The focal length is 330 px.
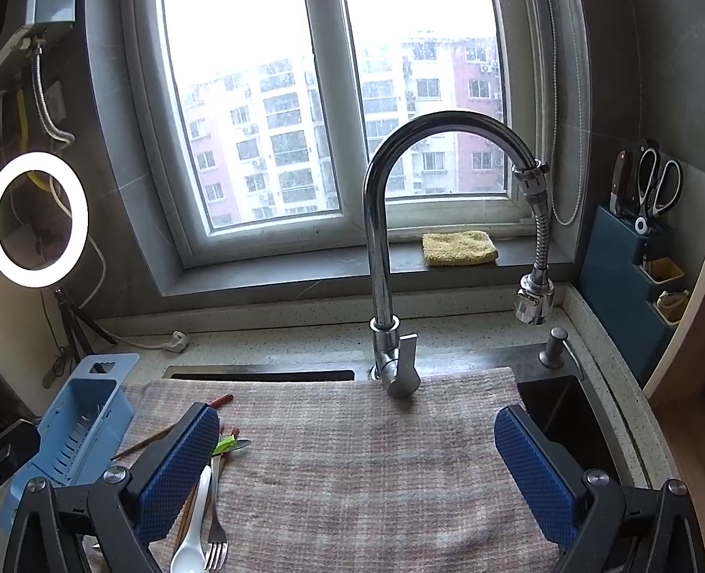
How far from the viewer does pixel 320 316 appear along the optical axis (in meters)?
0.564

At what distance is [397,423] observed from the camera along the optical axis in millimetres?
343

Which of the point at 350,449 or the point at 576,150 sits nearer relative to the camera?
the point at 350,449

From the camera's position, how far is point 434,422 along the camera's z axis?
337 mm

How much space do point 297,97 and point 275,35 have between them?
13.2 centimetres

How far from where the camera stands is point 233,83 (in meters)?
0.494

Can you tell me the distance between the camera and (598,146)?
371mm

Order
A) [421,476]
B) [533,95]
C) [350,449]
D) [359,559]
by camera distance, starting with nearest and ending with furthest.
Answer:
1. [359,559]
2. [421,476]
3. [350,449]
4. [533,95]

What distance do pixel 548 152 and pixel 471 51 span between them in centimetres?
23.4

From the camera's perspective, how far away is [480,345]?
48.0 centimetres

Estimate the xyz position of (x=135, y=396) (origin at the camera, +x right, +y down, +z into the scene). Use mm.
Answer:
(-369, 179, 445)

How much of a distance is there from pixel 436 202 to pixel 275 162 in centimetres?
31.4

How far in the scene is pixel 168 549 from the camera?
0.225 meters

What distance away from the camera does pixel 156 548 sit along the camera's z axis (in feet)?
0.737

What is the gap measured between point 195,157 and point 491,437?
680mm

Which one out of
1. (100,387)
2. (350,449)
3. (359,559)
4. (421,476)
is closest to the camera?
(359,559)

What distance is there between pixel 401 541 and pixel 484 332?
35.7 centimetres

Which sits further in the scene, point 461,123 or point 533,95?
point 533,95

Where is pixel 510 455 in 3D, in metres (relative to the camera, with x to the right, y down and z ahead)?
(0.051, 0.054, 0.087)

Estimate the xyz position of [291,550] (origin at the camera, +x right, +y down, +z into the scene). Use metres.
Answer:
(-0.058, 0.245, 0.231)

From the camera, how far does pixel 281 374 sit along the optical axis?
482 millimetres

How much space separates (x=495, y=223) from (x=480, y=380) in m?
0.363

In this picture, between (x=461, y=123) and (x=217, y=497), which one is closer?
(x=461, y=123)
